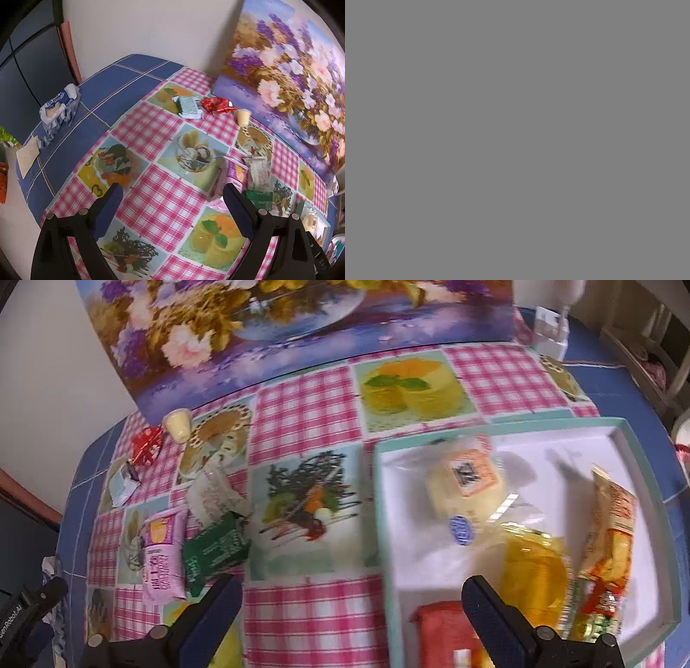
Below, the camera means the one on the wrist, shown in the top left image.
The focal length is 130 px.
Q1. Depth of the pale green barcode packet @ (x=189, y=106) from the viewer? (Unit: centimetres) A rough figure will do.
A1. 29 cm

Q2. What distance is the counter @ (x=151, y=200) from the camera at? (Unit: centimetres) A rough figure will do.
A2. 22 cm

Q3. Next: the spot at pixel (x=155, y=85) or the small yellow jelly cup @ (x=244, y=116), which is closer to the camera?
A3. The small yellow jelly cup @ (x=244, y=116)

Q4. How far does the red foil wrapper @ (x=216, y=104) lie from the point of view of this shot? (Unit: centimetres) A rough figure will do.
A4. 29 cm

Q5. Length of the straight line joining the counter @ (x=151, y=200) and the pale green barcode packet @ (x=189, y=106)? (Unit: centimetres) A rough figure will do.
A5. 22 cm

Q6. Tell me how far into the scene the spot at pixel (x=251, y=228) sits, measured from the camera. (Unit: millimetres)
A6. 59 mm

